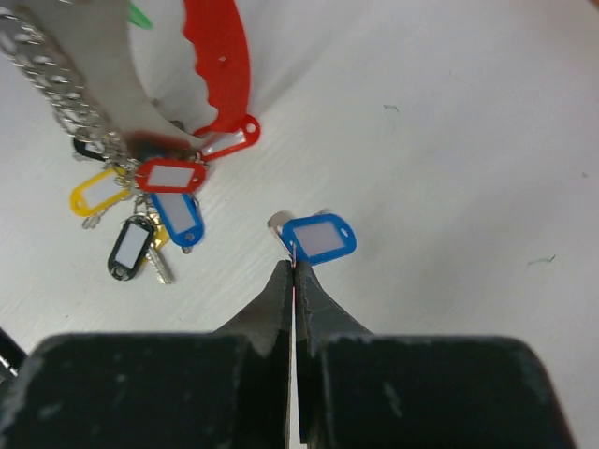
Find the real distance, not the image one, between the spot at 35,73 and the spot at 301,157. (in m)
0.141 m
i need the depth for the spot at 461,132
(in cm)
22.4 cm
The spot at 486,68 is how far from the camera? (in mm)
219 mm
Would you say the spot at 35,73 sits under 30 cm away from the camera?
Yep
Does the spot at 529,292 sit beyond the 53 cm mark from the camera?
Nope
